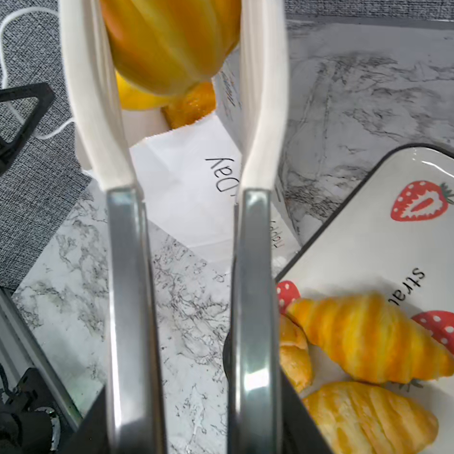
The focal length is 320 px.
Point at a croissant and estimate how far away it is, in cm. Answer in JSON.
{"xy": [383, 349], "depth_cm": 29.8}
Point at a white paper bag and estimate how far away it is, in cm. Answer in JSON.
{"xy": [188, 160], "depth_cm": 24.4}
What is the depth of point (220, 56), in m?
0.120
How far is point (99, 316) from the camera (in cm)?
51.6
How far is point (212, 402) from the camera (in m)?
0.387
